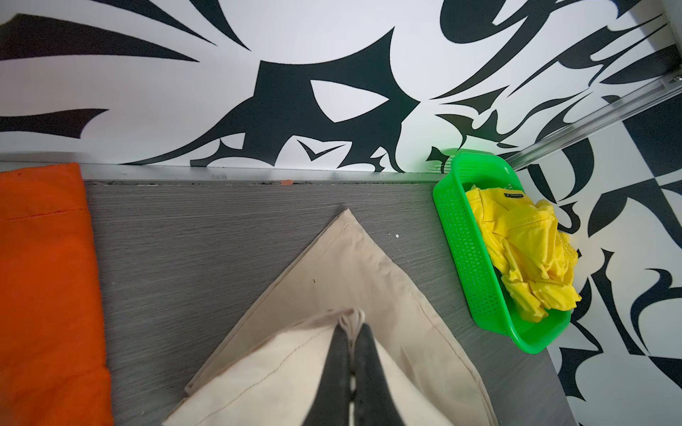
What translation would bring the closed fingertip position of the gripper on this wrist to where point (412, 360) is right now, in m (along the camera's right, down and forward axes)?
(0.108, 0.195, 0.307)

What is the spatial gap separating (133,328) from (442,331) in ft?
1.523

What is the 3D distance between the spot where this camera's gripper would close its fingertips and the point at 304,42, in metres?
0.245

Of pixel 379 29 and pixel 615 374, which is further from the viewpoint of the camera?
pixel 615 374

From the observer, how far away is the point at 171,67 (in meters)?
0.220

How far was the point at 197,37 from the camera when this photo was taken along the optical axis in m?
0.203

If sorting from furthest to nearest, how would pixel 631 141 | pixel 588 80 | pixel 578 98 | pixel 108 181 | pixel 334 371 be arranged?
pixel 631 141, pixel 578 98, pixel 588 80, pixel 108 181, pixel 334 371

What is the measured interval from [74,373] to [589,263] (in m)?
0.905

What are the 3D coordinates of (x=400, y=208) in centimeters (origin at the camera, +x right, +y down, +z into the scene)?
(11.1, 0.7, 51.0)

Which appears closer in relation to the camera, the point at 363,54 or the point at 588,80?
the point at 363,54

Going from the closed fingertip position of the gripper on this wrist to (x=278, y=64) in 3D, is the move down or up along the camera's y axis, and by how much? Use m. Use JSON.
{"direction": "up", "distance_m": 0.186}

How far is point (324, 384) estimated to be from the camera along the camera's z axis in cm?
6.4

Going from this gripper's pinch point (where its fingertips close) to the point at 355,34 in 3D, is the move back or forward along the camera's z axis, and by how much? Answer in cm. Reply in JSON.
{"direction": "forward", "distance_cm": 14.4}

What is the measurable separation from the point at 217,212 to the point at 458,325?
1.581 ft

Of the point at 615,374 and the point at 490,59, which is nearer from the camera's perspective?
the point at 490,59

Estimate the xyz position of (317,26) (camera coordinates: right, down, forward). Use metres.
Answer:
(-0.029, -0.155, 0.222)

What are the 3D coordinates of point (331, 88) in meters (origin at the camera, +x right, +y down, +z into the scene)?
(-0.022, -0.133, 0.294)

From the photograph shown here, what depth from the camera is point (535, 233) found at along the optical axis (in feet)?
1.665

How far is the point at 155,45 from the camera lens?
0.659 ft

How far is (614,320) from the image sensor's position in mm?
549

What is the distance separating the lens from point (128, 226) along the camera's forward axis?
278mm

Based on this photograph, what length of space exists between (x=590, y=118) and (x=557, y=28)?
39.0cm

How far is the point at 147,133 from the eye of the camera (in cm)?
28.0

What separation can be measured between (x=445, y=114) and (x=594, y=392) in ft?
2.424

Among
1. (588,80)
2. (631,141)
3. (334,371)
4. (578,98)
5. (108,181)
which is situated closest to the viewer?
(334,371)

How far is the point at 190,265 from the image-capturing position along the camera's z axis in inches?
11.62

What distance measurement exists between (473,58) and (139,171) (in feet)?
1.512
